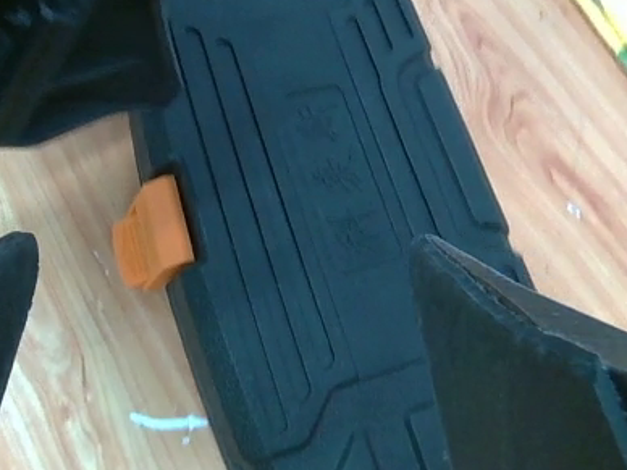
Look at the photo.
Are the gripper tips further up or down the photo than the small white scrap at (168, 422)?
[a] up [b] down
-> a
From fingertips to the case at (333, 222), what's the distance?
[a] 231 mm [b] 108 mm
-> b
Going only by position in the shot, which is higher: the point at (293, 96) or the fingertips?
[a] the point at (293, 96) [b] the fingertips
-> a
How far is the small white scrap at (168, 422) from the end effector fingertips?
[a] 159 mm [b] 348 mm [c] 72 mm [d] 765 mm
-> a
